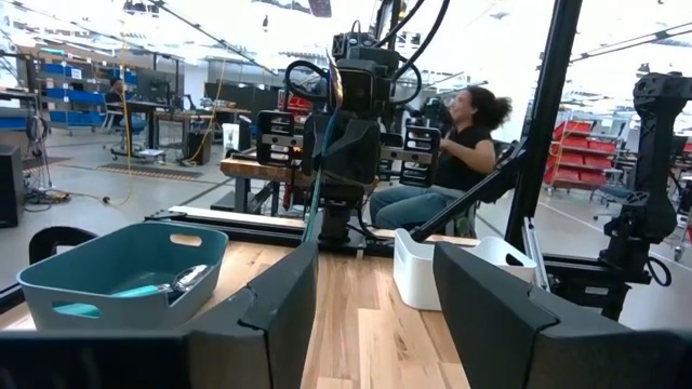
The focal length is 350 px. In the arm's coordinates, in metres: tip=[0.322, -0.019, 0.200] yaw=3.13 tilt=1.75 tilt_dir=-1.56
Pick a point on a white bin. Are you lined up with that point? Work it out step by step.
White bin: at (414, 277)
Going straight down, the gripper lands: below the image
Offset right in the image ≈ 0.100 m
Offset up in the image ≈ 0.367 m
Image right, in the arm's axes = (cos(yaw), sin(yaw)) = (cos(3.13), sin(3.13)) = (-1.000, 0.012)
Image up, in the arm's axes = (-sin(yaw), cos(yaw)) = (-0.012, -1.000)
Move = offset right · image right + offset up · image up = 0.100 · (-1.000, 0.012) + 0.367 · (-0.012, -1.000) = (-0.104, -0.366) m
New position = tip + move = (0.322, -0.019) + (-0.104, -0.366) = (0.218, -0.385) m
Length of the move = √((-0.104)² + (-0.366)²) = 0.380 m
Lined up (within 0.02 m)? 0.380 ≥ 0.02, so no
